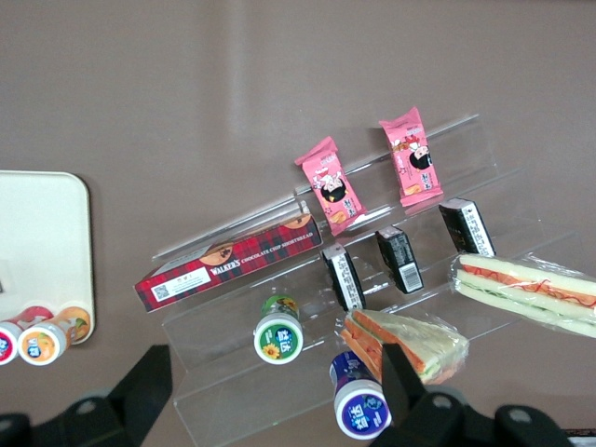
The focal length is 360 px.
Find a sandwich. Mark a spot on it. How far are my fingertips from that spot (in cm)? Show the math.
Where the fingertips would meet: pixel (279, 347), depth: about 15.5 cm
Sandwich: pixel (560, 300), depth: about 34.3 cm
Forward = object depth - fingertip depth = 34.3 - 15.5 = 18.8 cm
Right of the fingertips: about 25.9 cm
Down from the fingertips: about 2.1 cm
Total distance = sqrt(forward^2 + right^2 + down^2) = sqrt(18.8^2 + 25.9^2 + 2.1^2) = 32.1 cm
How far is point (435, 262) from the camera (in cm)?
56.1
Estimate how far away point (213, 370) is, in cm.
53.9
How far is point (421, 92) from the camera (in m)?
0.531
